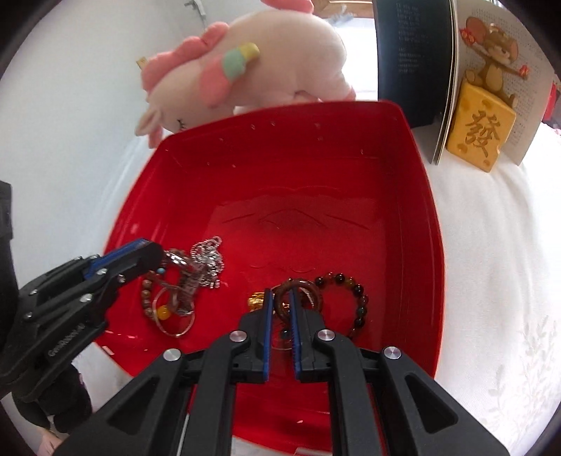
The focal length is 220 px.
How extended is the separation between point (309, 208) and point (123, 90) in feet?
3.906

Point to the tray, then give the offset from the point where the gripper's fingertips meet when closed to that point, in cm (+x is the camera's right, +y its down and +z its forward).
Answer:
[298,182], offset (1.7, -9.1, 7.4)

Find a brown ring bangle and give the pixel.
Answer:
[302,281]

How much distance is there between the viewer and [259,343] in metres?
0.078

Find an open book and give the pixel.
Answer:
[414, 53]

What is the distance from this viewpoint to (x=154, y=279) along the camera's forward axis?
0.195 m

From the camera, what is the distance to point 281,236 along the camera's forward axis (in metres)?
0.183

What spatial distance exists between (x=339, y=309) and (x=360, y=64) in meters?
0.447

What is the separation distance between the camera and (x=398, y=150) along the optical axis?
0.464 feet

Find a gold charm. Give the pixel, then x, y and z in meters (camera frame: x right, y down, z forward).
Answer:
(255, 301), at (-0.018, 0.045, 0.150)

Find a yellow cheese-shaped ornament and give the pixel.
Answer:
(482, 137)

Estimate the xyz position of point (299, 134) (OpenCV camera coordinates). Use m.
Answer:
(0.019, -0.099, 0.186)

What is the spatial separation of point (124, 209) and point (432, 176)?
304 millimetres

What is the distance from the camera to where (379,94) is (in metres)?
0.155

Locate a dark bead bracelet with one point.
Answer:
[356, 298]

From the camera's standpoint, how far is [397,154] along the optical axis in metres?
0.148

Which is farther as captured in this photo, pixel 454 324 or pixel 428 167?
pixel 428 167

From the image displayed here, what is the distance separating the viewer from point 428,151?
0.177m

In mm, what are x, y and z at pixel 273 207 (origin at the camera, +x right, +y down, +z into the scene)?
(-6, -30, 199)

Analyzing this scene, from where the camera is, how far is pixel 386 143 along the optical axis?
16.3cm

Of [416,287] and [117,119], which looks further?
[117,119]

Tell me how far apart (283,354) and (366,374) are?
0.280 feet
